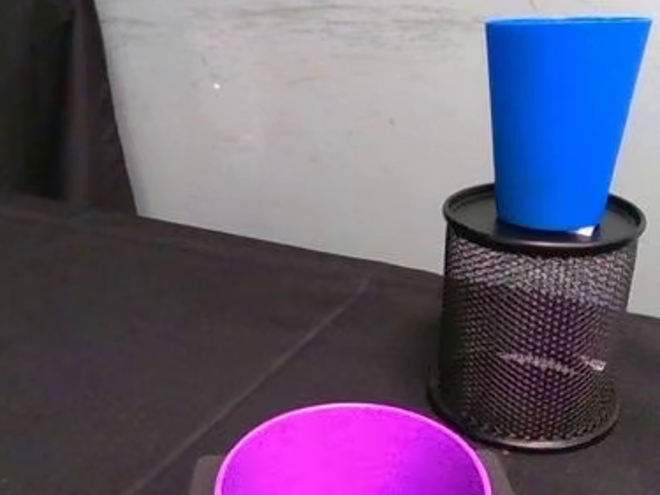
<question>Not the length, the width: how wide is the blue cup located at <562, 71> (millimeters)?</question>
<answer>49 mm</answer>
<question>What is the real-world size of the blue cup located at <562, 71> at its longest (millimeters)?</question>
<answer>84 mm</answer>
